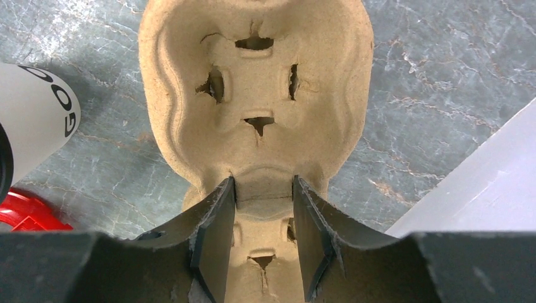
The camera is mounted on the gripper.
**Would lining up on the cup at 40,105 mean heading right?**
No

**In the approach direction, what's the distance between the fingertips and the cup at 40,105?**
4.5 cm

